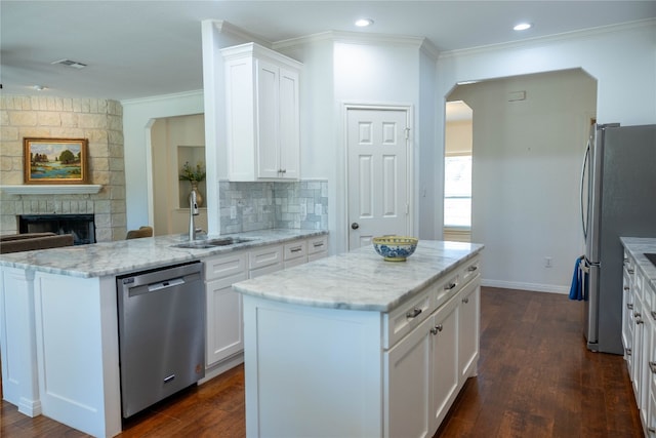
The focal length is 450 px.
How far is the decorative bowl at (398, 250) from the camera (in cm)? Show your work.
Edges: (372, 243), (417, 243)
True span ≈ 23.6 cm
Span in pixels = 417 − 372 = 45 px
Distance = focal length × true span ÷ span in pixels = 450 × 23.6 ÷ 45 = 236.0 cm
